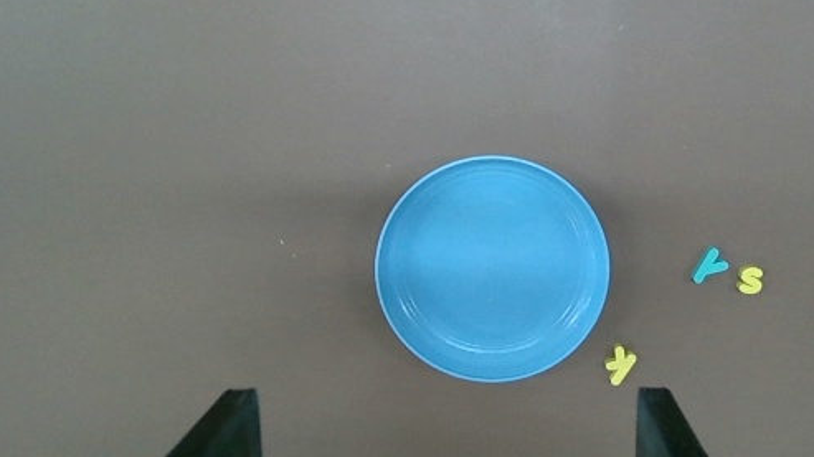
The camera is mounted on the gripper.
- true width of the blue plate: 19.6 centimeters
